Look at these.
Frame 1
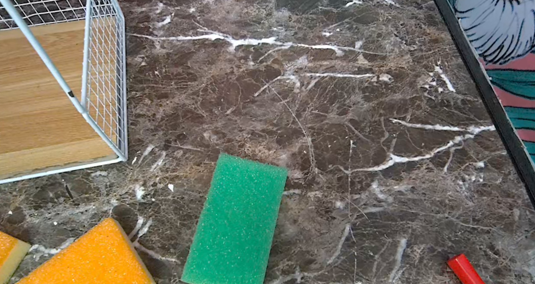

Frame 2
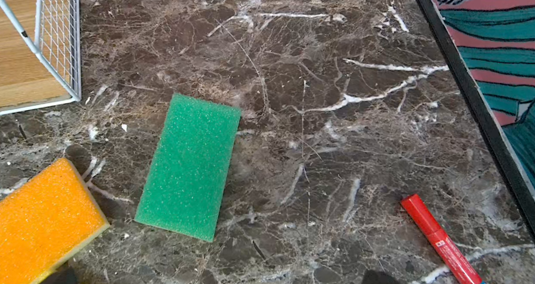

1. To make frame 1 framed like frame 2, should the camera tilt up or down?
Down
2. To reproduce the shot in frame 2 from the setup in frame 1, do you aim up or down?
Down
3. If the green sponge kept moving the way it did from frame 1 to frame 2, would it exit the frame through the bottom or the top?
The top
